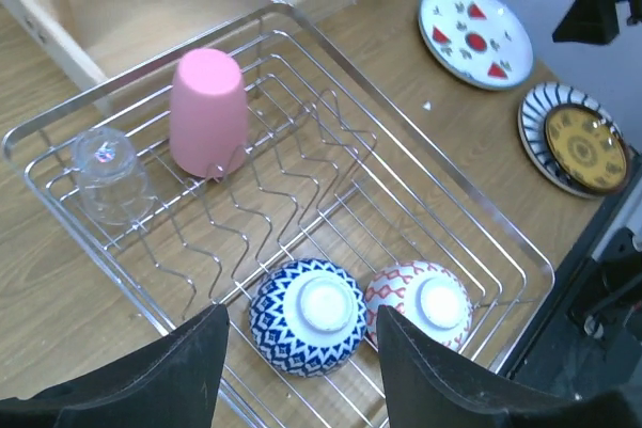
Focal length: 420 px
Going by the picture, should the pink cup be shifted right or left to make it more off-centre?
left
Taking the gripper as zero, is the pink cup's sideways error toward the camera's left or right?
left
